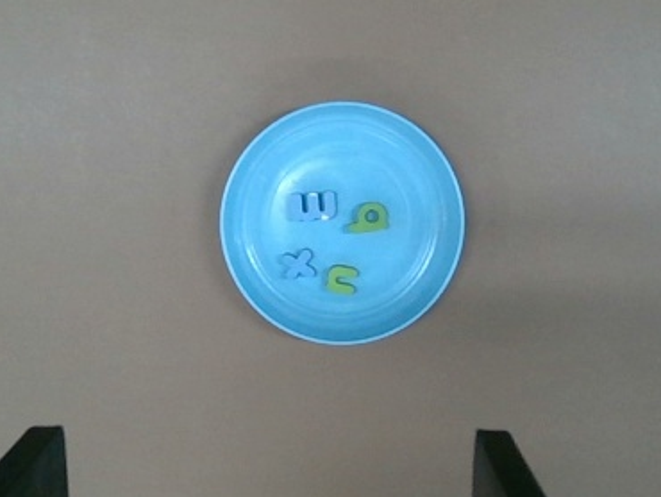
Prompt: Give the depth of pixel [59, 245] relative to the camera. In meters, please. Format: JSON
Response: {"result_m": 0.58}

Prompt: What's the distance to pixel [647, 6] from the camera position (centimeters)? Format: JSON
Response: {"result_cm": 58}

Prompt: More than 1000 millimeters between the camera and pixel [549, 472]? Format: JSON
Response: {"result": false}

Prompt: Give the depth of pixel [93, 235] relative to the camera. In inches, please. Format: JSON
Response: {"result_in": 23}

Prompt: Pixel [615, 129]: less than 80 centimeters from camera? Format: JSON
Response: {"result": true}

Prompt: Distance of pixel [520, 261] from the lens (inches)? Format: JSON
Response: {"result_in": 24}

